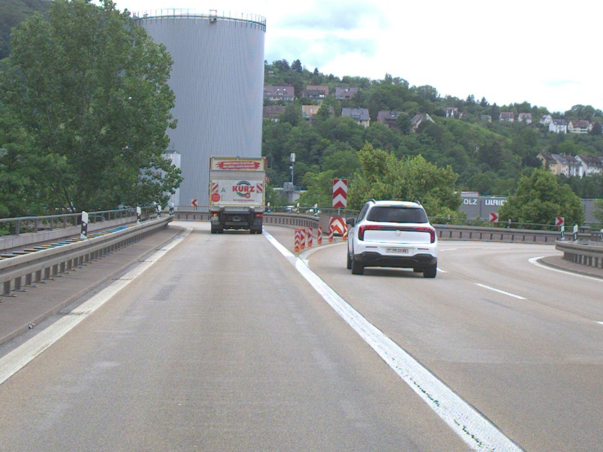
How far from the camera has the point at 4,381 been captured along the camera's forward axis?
13.8 metres

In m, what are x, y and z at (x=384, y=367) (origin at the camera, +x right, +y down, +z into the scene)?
(0.80, 1.35, 15.62)

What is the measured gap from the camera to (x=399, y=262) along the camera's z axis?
1359 inches

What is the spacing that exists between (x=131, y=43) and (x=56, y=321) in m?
59.2

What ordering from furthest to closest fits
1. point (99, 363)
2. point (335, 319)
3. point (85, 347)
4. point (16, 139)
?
point (16, 139), point (335, 319), point (85, 347), point (99, 363)

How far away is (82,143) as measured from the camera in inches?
3105

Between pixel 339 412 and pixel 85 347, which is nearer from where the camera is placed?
pixel 339 412

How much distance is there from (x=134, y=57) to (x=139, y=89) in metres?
1.62

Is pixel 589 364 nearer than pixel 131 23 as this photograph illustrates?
Yes

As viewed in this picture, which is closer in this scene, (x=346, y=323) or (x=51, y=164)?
(x=346, y=323)

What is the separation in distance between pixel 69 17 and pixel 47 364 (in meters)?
66.0

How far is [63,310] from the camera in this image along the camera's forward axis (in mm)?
21870

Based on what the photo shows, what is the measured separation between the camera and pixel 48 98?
78868 mm

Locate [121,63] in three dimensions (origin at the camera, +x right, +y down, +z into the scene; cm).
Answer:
(-874, -781, 7836)

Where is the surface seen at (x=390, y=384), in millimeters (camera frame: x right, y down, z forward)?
(779, 1375, 14164)

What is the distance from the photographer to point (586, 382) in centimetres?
1458

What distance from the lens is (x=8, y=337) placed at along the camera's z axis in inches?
680

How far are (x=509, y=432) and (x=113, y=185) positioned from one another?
226 feet

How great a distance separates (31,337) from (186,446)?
26.1 ft

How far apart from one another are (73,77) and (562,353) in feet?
209

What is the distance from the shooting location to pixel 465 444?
1054 cm

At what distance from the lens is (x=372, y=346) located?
17964mm

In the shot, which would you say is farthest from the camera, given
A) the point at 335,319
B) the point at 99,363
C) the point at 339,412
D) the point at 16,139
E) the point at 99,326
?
the point at 16,139
